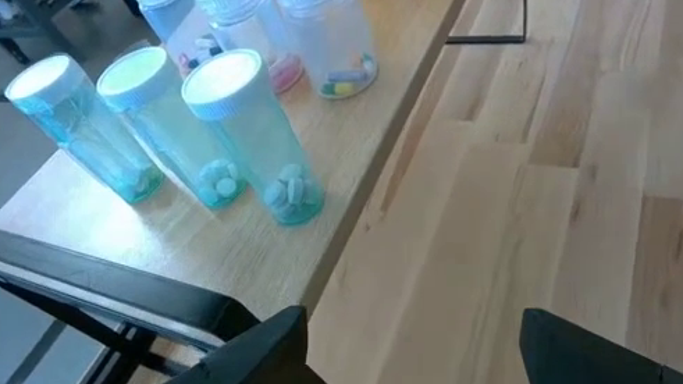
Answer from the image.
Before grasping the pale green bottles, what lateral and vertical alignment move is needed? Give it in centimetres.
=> 5.9 cm to the left / 4.6 cm up
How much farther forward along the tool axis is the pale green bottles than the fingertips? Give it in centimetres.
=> about 4.2 cm
